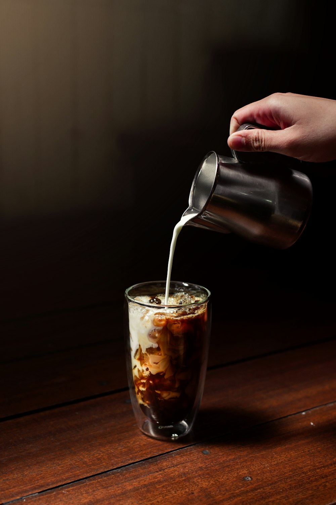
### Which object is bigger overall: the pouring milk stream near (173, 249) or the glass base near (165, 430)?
pouring milk stream

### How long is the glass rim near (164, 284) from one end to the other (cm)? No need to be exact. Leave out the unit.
8

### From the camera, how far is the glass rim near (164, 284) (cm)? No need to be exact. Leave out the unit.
82

